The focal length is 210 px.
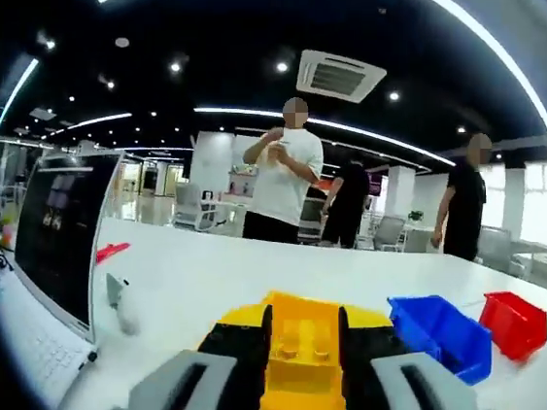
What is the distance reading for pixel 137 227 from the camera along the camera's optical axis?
0.773m

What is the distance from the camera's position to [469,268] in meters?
0.594

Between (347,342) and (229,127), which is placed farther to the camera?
(229,127)

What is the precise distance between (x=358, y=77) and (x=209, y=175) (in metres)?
3.798

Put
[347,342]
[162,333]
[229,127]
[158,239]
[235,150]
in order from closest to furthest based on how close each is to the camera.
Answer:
[347,342] → [162,333] → [158,239] → [235,150] → [229,127]

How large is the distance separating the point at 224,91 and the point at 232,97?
0.742 feet

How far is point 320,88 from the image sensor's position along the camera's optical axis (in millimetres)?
2322

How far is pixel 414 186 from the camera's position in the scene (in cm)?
486.4

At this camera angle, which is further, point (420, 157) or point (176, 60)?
point (420, 157)

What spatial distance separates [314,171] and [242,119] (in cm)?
380.6

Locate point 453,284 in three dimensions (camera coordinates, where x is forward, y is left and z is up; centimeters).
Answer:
(44.9, -59.3, -26.5)

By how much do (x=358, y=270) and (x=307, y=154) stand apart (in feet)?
2.478

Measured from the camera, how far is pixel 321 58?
5.581ft

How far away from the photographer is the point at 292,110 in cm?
117.1

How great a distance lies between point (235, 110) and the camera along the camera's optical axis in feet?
12.090

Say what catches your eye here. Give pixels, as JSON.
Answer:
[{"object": "white keyboard", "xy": [26, 341]}, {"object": "dark monitor", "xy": [63, 234]}]

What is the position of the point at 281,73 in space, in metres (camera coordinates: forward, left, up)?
(2.479, -0.057, 1.867)

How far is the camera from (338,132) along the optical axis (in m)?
4.351
